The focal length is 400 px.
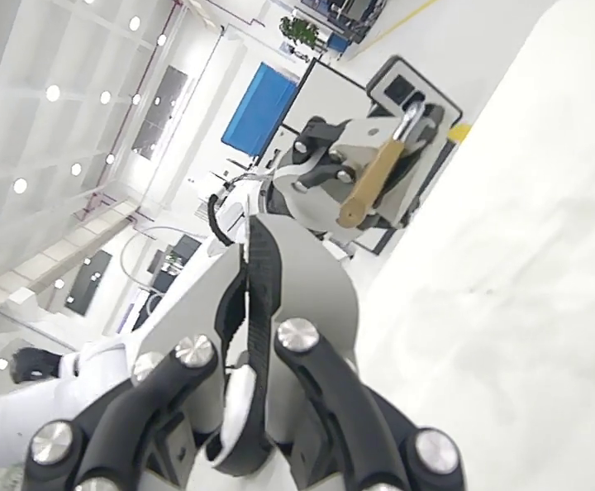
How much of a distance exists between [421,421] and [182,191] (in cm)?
592.4

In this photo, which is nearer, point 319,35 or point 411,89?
point 411,89

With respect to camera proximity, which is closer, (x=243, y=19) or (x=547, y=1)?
(x=547, y=1)

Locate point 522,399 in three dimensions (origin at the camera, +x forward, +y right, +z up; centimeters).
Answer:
(31.5, 16.4, -11.2)

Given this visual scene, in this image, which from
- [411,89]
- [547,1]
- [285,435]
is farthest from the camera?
[547,1]

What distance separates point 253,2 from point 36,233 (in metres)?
4.633

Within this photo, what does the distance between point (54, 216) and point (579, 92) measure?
19.465 ft

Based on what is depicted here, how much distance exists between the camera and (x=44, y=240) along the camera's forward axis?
16.723 feet

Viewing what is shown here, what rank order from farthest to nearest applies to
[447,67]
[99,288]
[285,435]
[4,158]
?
[99,288] > [4,158] > [447,67] > [285,435]

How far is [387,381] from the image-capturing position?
48.1 cm

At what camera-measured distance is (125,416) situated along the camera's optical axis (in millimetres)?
68

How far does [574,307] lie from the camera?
12.39 inches

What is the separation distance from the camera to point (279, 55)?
6050 mm

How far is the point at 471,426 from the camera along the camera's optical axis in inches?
13.55

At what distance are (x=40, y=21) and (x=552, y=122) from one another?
4582mm

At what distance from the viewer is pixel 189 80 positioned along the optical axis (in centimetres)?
590.9

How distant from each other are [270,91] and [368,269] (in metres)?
1.177

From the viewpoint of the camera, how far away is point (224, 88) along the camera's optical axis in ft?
19.555

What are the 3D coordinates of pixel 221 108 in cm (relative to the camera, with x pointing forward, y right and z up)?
(596.9, -113.3, 212.0)

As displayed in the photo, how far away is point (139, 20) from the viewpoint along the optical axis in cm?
517.9

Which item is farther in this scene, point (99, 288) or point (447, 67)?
point (99, 288)

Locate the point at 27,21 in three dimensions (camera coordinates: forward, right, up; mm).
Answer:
(3273, -2527, 2165)

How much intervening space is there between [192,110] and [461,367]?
617.3 cm
